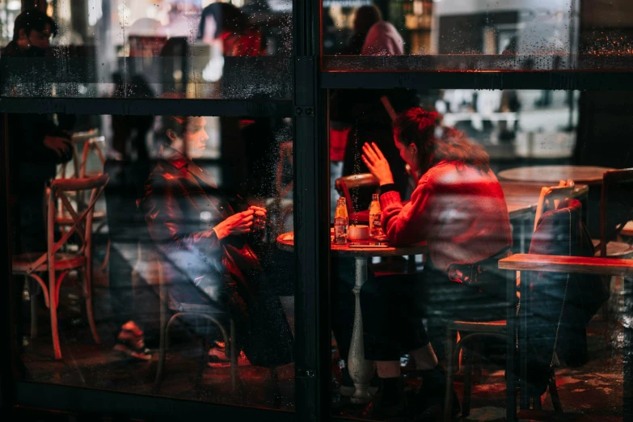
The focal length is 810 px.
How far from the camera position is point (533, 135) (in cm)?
379

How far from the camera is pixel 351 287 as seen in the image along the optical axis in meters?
3.68

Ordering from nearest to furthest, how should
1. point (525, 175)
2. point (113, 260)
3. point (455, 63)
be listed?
point (455, 63), point (525, 175), point (113, 260)

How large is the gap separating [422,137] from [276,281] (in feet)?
3.17

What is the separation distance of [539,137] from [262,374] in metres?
1.72

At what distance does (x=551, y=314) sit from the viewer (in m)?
3.51

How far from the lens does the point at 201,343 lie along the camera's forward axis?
163 inches

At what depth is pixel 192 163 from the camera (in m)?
4.15

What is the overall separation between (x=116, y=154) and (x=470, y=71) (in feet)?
8.19

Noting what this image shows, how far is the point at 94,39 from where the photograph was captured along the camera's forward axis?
3.70 metres

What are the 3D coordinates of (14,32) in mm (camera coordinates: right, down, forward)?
(-1429, -842, 3811)

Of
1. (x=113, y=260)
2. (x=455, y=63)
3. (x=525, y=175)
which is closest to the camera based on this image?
(x=455, y=63)

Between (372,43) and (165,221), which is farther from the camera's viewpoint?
(165,221)

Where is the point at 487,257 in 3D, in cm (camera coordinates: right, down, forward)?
(79, 21, 371)

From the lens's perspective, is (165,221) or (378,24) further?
(165,221)

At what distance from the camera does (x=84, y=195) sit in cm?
588

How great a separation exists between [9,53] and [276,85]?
1.34 meters

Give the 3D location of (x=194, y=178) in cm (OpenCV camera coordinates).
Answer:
(-63, -17, 413)

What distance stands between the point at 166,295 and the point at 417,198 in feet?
4.86

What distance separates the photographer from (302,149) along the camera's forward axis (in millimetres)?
3357

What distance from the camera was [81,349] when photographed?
4.43 meters

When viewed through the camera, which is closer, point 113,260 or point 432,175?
point 432,175

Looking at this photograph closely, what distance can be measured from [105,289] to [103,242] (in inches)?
18.4
